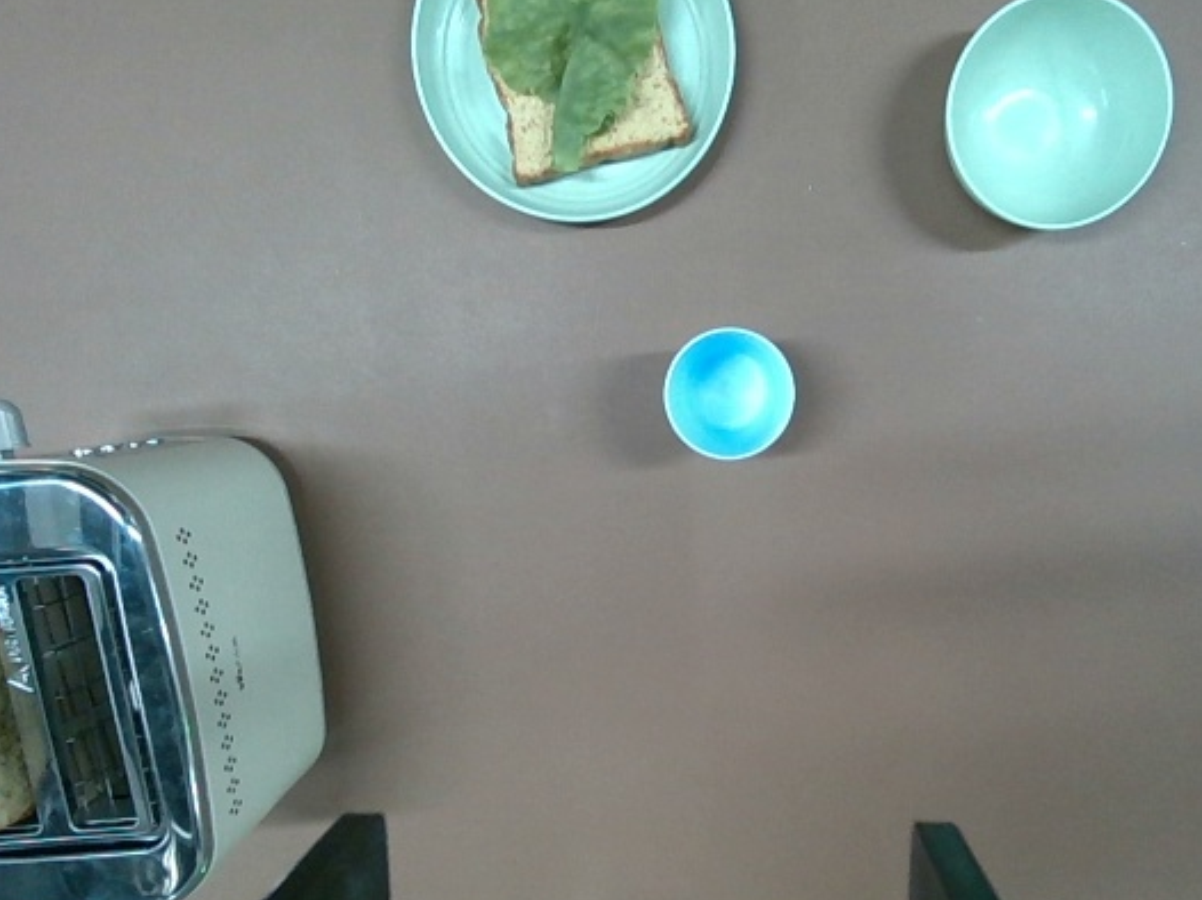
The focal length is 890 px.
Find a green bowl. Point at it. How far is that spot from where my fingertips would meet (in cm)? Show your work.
Where the fingertips would meet: pixel (650, 870), depth ≈ 16.4 cm
Green bowl: pixel (1056, 115), depth ≈ 56.2 cm
Ahead = object depth − fingertip depth = 56.2 − 16.4 = 39.8 cm
Right of the fingertips ≈ 23.4 cm
Down from the fingertips ≈ -33.1 cm
Straight-line distance = √(ahead² + right² + down²) = √(39.8² + 23.4² + (-33.1)²) = 56.8 cm
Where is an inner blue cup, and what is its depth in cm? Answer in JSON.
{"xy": [727, 387], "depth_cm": 58.6}
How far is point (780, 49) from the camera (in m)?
0.56
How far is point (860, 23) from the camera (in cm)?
56.1
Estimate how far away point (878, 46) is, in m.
0.56
